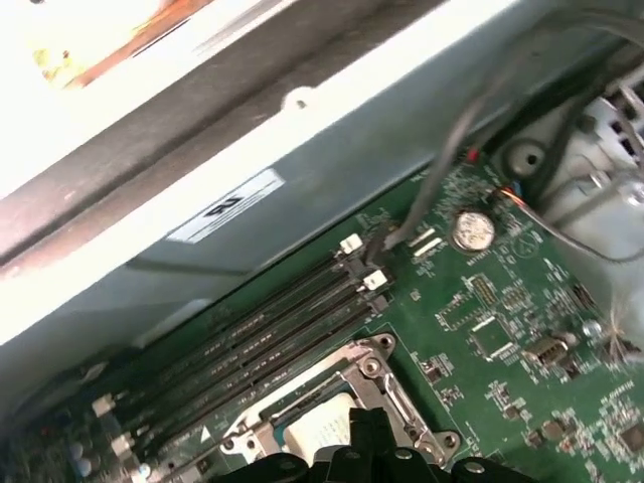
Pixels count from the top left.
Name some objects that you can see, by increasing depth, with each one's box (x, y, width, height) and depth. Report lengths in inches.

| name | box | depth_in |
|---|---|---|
| grey cable | [383, 9, 261, 241] | 4.4 |
| grey cable | [514, 203, 130, 62] | 7.1 |
| metal CPU socket | [221, 334, 239, 132] | 7.5 |
| green circuit board | [67, 164, 577, 319] | 7.7 |
| black RAM slot | [123, 282, 234, 149] | 8.0 |
| black RAM slot | [121, 260, 227, 145] | 8.0 |

